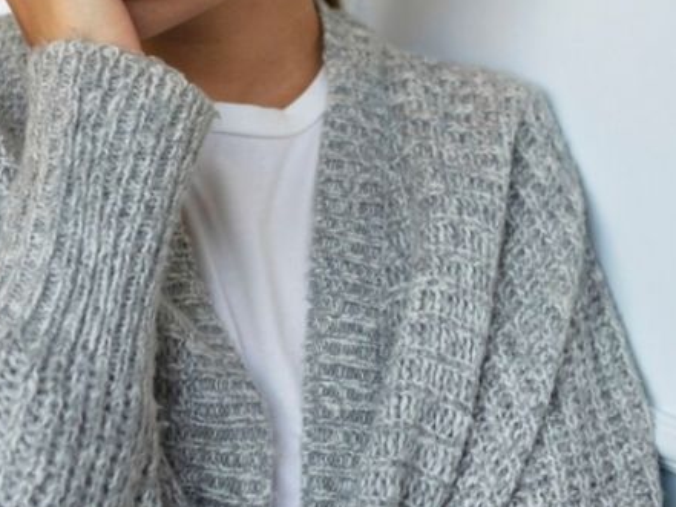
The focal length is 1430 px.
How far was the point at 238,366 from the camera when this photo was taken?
0.98 meters

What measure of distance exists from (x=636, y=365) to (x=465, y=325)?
14cm

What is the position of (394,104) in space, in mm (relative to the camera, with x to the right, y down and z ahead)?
(45, -117, 1135)

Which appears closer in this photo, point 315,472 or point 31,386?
point 31,386

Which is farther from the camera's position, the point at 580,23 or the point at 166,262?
the point at 580,23

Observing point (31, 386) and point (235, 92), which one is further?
point (235, 92)

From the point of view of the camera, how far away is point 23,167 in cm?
88

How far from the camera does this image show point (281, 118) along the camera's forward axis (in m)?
1.15

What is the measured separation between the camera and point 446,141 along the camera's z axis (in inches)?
43.4

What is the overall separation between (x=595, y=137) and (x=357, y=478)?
0.32 m

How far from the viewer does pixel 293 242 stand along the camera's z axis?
3.60 ft

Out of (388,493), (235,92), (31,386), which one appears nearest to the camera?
(31,386)

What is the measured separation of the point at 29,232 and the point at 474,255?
35 centimetres

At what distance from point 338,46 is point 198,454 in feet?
1.27

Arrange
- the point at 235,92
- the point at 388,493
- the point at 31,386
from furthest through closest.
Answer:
the point at 235,92 → the point at 388,493 → the point at 31,386

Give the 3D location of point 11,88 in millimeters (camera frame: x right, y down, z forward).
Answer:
(-237, -120, 1024)

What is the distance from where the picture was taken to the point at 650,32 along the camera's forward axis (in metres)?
1.02

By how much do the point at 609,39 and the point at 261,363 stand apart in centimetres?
35

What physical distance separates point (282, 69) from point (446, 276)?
0.26 meters

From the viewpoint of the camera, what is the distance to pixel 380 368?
104cm

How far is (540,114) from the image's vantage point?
1.13 m

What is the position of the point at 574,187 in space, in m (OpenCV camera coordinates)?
(0.18, -0.05, 1.10)

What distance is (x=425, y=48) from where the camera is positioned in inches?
52.7
